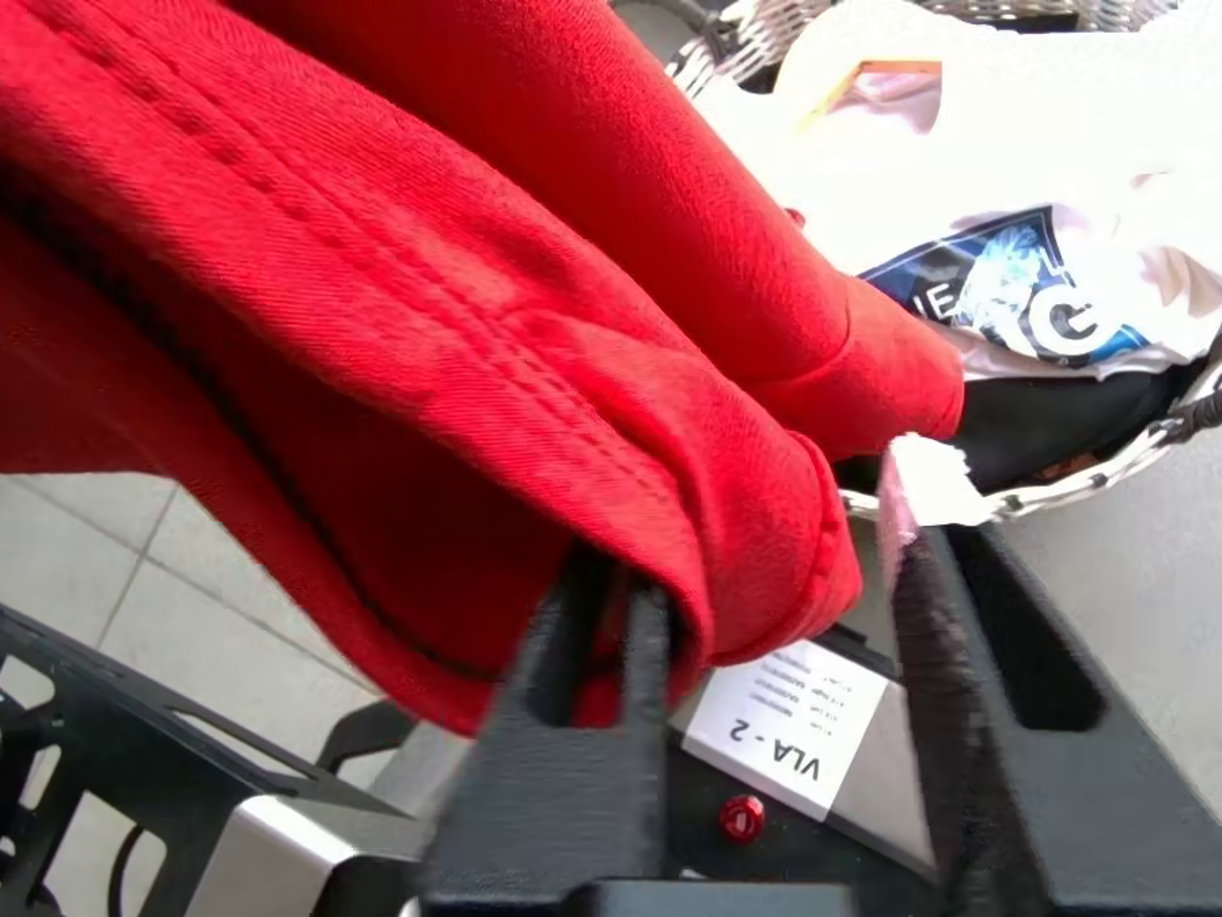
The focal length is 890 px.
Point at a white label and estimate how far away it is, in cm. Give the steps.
Location: (788, 704)
Endpoints: (750, 783), (819, 645)
Span in the image = sqrt((819 - 750)^2 + (783 - 645)^2) = 154 px
Actual span: about 9.8 cm
Distance from the camera = focal length * actual span / span in the image = 890 * 9.8 / 154 = 56.6 cm
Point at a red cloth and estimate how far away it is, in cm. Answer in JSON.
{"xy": [341, 266], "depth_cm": 8.4}
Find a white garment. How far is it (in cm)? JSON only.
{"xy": [1047, 178], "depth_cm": 47.3}
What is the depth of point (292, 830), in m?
0.365
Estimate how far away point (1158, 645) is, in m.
0.746
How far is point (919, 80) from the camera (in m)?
0.509
